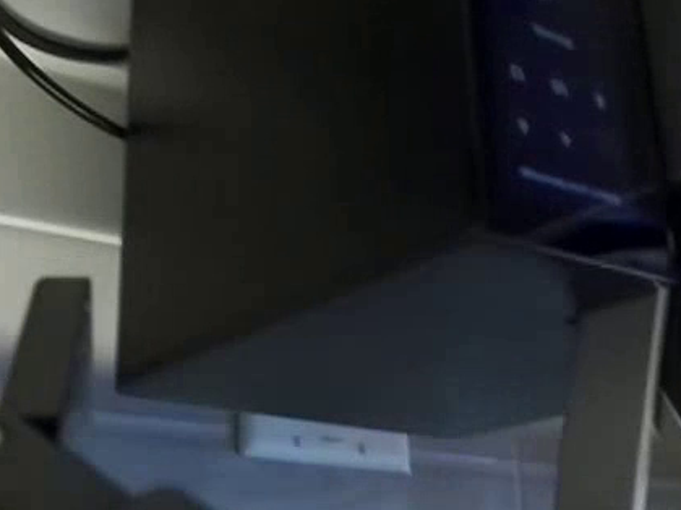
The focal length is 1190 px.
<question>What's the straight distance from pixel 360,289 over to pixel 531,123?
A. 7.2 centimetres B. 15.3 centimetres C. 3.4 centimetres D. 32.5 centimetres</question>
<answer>A.</answer>
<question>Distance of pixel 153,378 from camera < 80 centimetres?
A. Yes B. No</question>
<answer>A.</answer>
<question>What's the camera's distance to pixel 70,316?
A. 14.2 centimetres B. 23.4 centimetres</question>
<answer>A.</answer>
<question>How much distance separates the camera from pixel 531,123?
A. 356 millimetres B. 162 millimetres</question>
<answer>A.</answer>
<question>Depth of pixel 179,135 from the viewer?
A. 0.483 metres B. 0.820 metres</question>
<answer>A.</answer>
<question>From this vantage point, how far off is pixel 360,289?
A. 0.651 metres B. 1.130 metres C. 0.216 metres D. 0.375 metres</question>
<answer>D.</answer>
